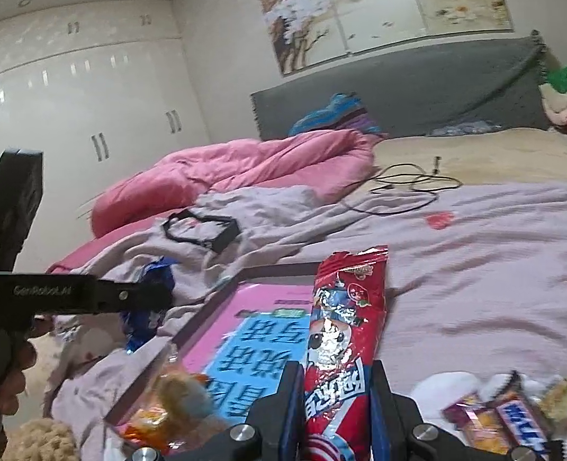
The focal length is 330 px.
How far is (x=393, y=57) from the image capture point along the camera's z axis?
73.96 inches

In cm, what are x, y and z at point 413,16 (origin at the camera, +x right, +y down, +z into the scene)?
(81.0, -156.0, 179.4)

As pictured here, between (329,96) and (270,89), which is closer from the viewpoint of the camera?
(329,96)

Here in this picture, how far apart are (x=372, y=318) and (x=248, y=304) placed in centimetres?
33.7

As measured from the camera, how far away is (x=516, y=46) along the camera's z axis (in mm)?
1387

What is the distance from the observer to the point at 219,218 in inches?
26.06

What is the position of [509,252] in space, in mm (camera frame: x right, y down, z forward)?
(286, 18, 344)

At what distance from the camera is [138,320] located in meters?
0.20

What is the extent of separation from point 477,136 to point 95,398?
176.9 cm

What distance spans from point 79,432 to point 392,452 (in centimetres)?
42.5

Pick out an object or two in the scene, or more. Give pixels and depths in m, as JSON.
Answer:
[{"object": "blue packet", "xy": [145, 326], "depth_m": 0.199}, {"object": "tray", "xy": [212, 313], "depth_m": 0.424}, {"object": "long red snack packet", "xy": [342, 372], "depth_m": 0.097}, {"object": "lilac blanket", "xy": [551, 298], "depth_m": 0.228}]

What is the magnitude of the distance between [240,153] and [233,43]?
2048 mm

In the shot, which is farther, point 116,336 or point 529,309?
point 116,336

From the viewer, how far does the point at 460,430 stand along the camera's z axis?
0.549 ft

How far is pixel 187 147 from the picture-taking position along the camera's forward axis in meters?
2.89

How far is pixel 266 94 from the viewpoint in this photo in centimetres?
249.3

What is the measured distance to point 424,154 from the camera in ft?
3.90

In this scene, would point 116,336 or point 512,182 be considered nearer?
point 116,336
